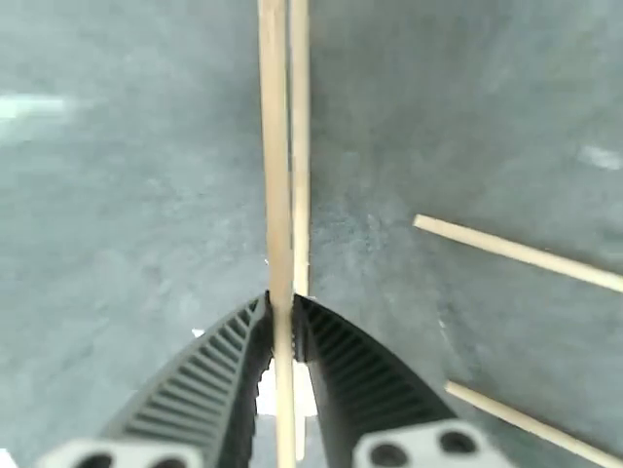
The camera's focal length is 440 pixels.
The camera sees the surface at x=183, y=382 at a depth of 3.6 in.
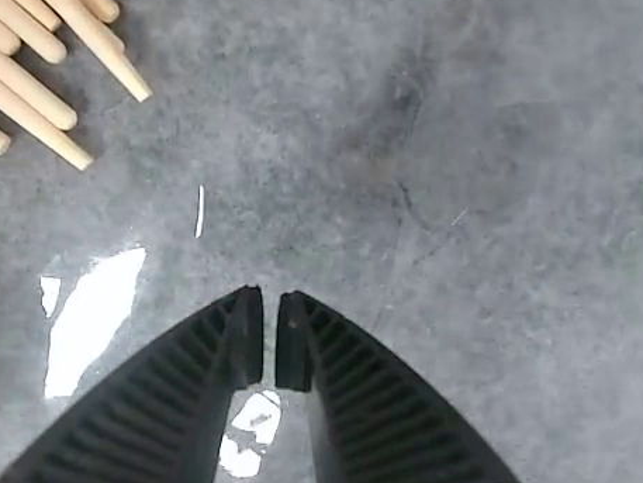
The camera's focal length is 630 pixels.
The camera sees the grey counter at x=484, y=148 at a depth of 6.5 in.
